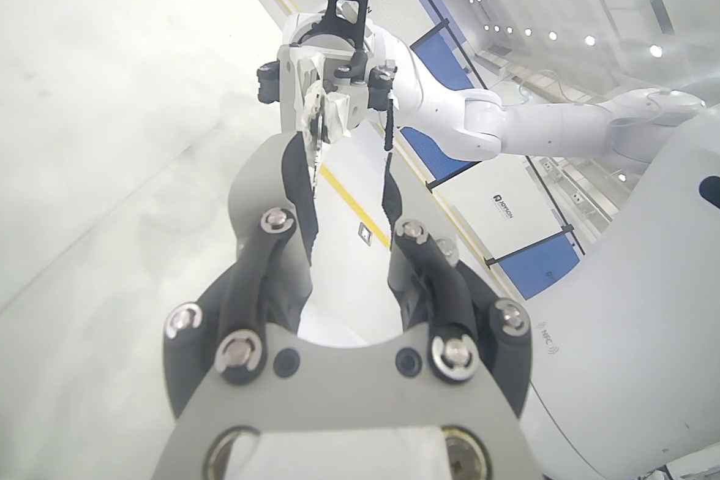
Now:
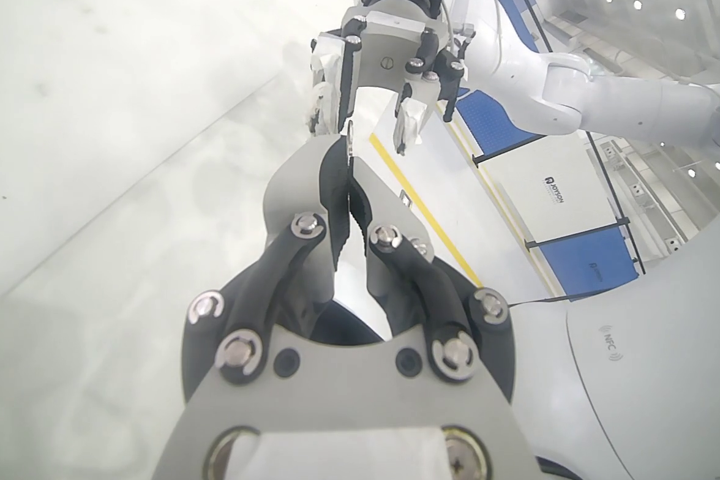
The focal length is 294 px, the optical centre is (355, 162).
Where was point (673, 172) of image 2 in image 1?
[606, 179]
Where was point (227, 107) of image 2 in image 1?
[171, 156]
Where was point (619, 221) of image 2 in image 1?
[564, 229]
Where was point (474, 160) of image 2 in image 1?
[428, 186]
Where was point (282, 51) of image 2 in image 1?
[225, 99]
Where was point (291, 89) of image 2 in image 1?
[235, 134]
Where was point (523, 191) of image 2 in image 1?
[476, 211]
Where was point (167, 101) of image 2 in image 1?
[110, 155]
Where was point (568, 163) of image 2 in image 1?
[512, 180]
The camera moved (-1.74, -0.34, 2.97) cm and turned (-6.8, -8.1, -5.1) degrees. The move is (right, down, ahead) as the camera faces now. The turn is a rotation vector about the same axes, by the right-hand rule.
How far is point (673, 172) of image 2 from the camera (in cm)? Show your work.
Same point in image 1: (606, 179)
Lens distortion: too large to triangulate
Depth by eye ≈ 423.8 cm
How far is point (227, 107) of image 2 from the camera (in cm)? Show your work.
Same point in image 1: (171, 156)
Lens distortion: small
Corrected for the turn = (171, 156) rotated by (6.8, 8.1, 5.1) degrees = (225, 109)
Shift in x = 225 - 227 = -2 px, too small to triangulate
Depth by eye ≈ 27.4 cm
